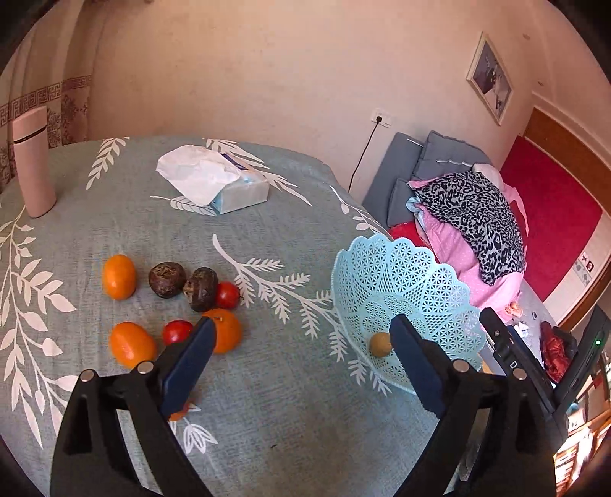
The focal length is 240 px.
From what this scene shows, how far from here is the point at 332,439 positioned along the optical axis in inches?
6.02

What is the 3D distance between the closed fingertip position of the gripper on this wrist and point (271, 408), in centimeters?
10.3

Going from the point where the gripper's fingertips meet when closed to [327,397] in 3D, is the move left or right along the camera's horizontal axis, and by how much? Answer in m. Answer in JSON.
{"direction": "right", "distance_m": 0.023}

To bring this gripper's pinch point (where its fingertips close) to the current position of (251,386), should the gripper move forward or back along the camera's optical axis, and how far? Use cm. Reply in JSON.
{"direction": "forward", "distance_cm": 4.2}

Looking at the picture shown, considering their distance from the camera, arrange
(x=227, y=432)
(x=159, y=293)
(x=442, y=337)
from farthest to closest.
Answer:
(x=442, y=337), (x=159, y=293), (x=227, y=432)

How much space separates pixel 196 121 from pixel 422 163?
136.5 centimetres

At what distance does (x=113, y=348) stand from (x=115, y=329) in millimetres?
16

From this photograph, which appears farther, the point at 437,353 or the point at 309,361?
the point at 309,361

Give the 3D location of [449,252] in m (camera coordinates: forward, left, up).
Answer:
(1.138, -0.828, -0.001)

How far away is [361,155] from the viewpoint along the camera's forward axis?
4.448 ft

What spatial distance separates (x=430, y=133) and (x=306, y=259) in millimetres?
1407

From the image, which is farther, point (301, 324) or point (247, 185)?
point (247, 185)

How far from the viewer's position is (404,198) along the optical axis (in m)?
1.377

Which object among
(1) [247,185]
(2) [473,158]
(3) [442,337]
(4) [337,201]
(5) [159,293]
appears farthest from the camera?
(2) [473,158]

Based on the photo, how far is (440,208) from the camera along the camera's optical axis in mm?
1239

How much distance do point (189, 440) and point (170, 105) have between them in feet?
3.548

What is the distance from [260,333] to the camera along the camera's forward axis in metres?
0.214

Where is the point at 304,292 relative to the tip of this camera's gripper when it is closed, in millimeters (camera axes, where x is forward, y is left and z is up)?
(141, -3, -11)

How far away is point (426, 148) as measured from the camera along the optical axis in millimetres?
1266

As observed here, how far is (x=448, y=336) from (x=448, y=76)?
6.008ft

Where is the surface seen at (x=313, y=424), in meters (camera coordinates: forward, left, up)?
(0.161, -0.010, -0.146)

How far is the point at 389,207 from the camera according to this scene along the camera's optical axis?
145.5cm

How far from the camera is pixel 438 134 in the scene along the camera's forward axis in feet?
3.900

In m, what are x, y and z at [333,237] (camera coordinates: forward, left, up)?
(0.368, -0.048, 0.024)

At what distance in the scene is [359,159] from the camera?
4.518 feet

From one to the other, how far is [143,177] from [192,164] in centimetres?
11.9
